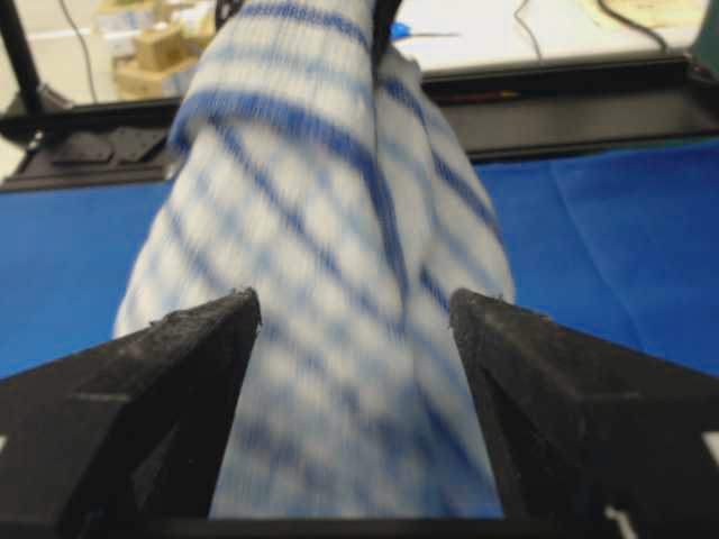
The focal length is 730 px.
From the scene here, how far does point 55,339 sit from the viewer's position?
51.0 cm

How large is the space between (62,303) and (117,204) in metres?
0.133

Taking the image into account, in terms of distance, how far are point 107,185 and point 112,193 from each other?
0.029m

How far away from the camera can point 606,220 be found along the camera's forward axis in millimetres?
574

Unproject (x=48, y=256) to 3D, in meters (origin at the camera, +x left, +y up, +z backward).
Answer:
(0.247, 0.020, -0.590)

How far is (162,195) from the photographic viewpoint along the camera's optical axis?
65.1 centimetres

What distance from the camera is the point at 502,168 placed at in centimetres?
64.4

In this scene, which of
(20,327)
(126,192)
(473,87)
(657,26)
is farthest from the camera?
(657,26)

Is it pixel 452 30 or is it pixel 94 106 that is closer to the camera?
pixel 94 106

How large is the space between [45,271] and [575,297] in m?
0.404

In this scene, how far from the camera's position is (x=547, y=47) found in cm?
95.5

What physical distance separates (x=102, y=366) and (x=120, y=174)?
0.631 m

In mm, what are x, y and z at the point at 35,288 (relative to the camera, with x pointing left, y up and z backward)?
(245, -6, -558)

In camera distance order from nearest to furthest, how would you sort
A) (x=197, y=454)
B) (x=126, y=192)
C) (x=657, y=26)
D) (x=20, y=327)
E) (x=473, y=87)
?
1. (x=197, y=454)
2. (x=20, y=327)
3. (x=126, y=192)
4. (x=473, y=87)
5. (x=657, y=26)

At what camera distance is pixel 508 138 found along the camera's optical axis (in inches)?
27.78

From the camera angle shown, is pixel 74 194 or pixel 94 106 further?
pixel 94 106

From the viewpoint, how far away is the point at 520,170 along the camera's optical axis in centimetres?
64.0

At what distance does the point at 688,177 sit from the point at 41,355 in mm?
525

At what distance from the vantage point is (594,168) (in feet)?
2.069

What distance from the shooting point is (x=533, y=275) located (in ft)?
1.733

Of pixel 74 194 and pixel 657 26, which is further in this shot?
pixel 657 26

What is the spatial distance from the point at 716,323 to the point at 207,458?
0.431m

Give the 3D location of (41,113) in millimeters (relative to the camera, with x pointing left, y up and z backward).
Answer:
(335, 178, -777)
